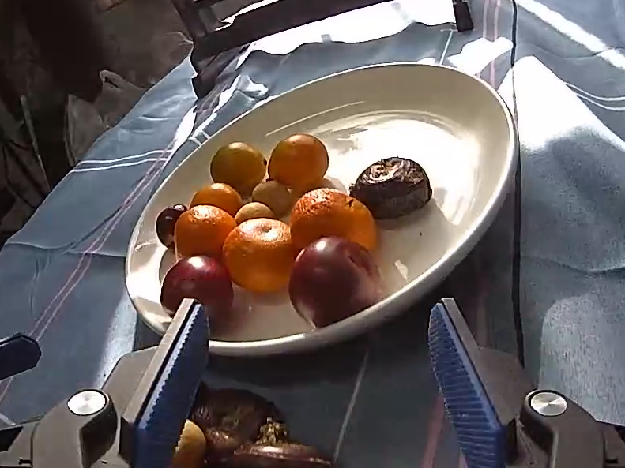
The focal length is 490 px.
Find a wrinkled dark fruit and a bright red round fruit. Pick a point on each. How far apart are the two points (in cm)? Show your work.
Wrinkled dark fruit: at (394, 188), depth ≈ 25.4 cm
Bright red round fruit: at (337, 281), depth ≈ 20.1 cm
Offset in the image plane ≈ 5.0 cm
Depth offset = 25.4 - 20.1 = 5.3 cm
Total distance = √(offset in the image plane² + depth offset²) = √(5.0² + 5.3²) = 7.3 cm
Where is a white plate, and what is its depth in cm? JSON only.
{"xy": [438, 117], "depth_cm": 32.6}
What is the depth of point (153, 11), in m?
1.382
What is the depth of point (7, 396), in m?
0.284
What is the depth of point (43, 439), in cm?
6.3
